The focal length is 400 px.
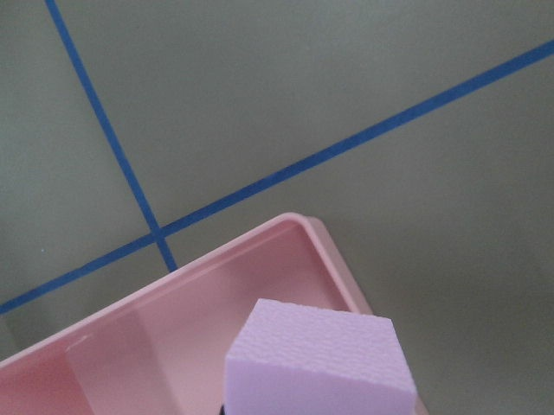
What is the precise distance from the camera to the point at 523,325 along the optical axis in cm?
31.7

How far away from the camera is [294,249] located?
0.353 m

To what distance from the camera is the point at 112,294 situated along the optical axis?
0.399 meters

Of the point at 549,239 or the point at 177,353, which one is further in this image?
the point at 177,353

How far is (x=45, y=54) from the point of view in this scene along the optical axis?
1.314 ft

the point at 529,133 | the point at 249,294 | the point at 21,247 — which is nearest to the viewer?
the point at 529,133

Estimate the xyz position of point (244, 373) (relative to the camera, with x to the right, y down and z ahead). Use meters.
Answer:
(-0.009, 0.049, 0.116)

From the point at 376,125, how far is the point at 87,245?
0.302 metres

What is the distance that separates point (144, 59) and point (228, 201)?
157mm

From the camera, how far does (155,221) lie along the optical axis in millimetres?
384

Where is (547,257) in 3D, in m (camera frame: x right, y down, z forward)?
(0.211, 0.040, 0.311)

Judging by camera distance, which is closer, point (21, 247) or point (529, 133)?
point (529, 133)

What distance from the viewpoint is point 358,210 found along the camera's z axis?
34.1cm

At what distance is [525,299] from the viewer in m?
0.316

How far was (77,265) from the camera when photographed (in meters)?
0.407

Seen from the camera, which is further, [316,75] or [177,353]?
[177,353]

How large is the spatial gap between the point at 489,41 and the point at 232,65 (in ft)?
0.693

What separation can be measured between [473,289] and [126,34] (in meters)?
0.384

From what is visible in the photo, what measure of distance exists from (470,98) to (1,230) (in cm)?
47.5

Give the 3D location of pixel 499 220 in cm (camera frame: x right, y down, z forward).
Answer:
(17.7, 1.2, 31.7)

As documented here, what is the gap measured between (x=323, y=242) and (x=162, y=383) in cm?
22.3

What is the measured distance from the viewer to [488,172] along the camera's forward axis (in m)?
0.316

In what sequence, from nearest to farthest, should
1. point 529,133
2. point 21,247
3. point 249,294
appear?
point 529,133 → point 249,294 → point 21,247
